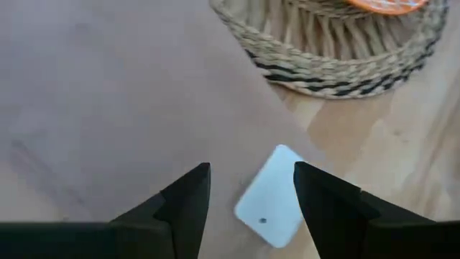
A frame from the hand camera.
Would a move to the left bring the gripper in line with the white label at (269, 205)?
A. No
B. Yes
A. No
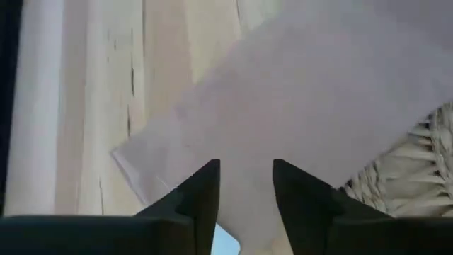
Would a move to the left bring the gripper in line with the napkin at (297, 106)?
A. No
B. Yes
A. No
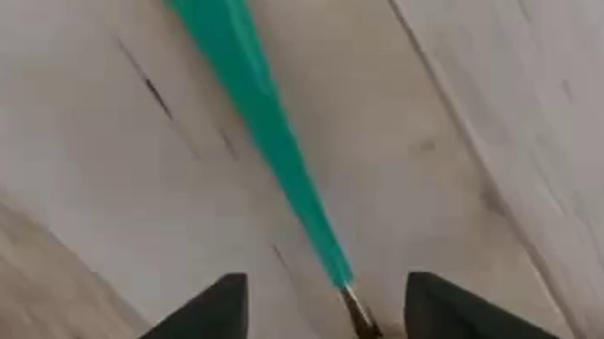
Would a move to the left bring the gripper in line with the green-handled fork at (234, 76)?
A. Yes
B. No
A. Yes
